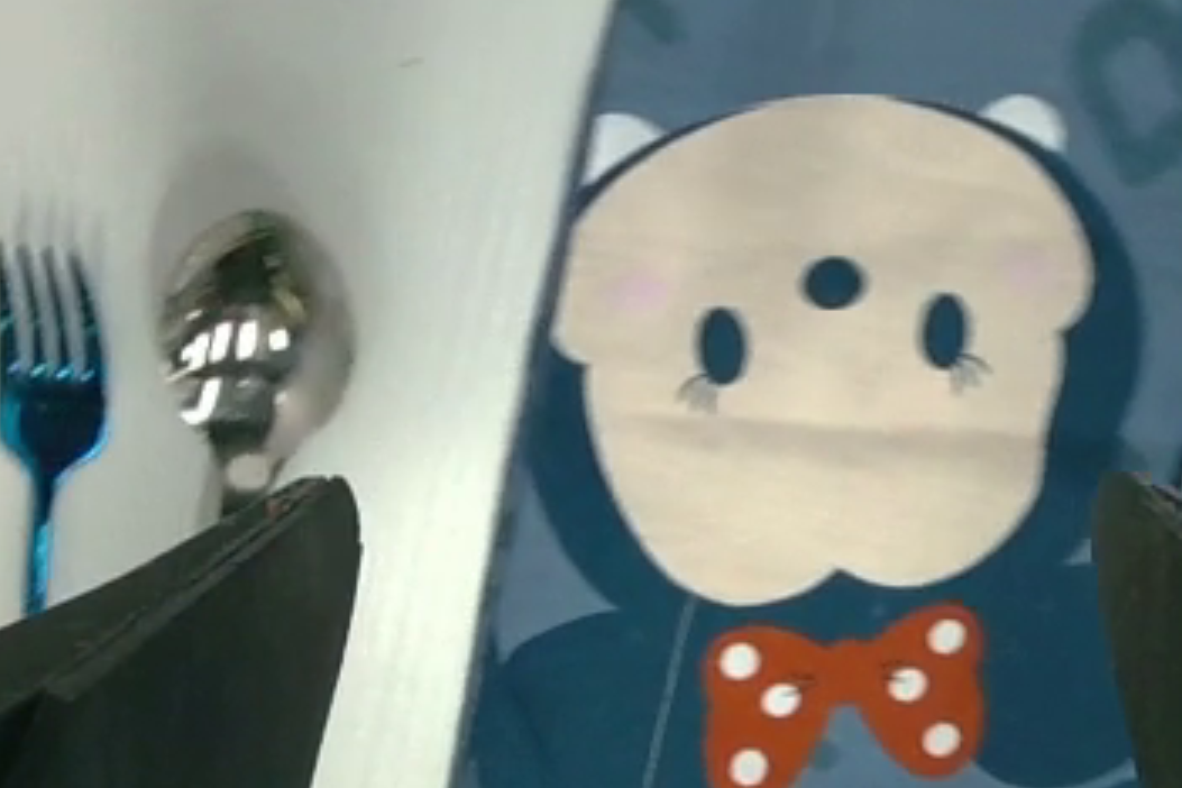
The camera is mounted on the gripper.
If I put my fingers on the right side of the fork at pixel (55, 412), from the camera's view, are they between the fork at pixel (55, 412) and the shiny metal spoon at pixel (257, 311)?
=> yes
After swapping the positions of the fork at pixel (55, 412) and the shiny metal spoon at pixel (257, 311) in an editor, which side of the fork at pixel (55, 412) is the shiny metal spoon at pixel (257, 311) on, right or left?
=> left
